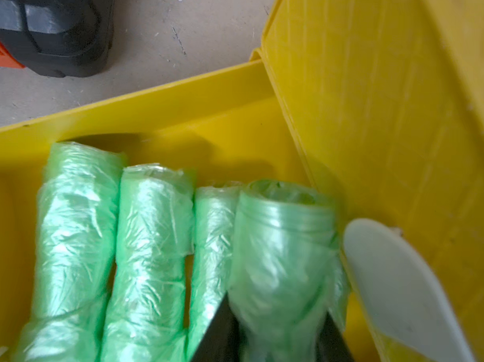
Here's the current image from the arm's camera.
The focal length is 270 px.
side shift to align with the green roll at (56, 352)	Left 9.1 centimetres.
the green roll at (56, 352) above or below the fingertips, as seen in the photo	Below.
